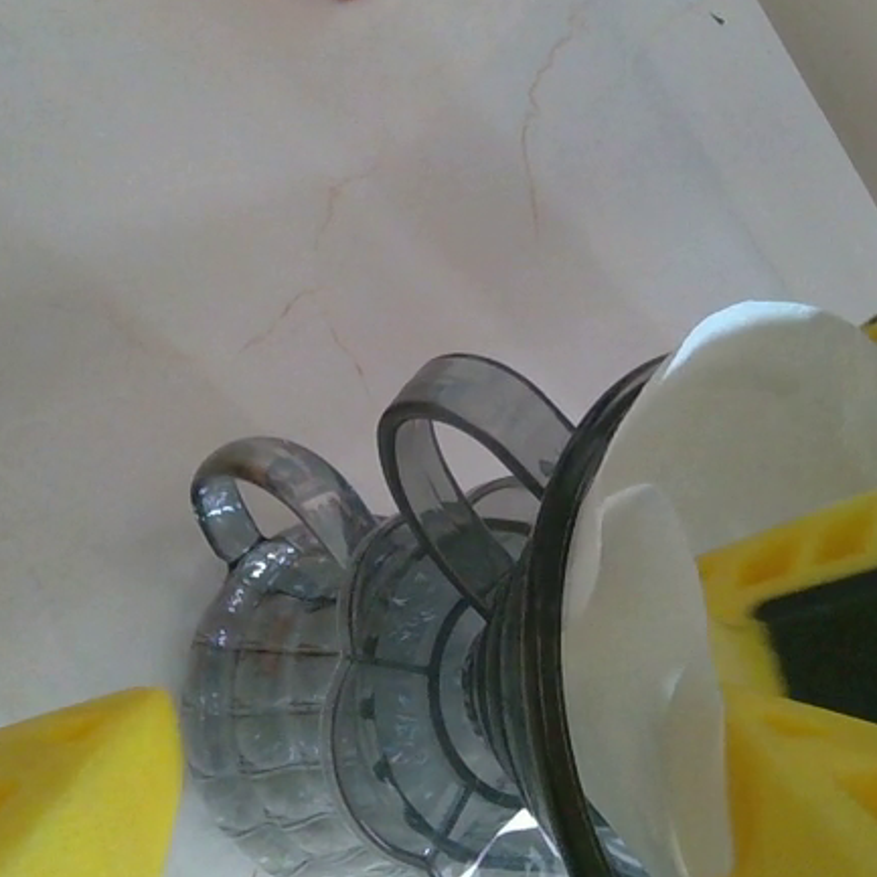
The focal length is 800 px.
**Question:** Does a tool sliding straight from the smoky grey dripper at (533,645) to the white coffee filter at (780,452) move toward the image's right edge?
**Answer:** yes

**Question:** If this image were rotated a full 360 degrees, on which side of the smoky grey dripper at (533,645) would the white coffee filter at (780,452) be, left or right?
**Answer:** right

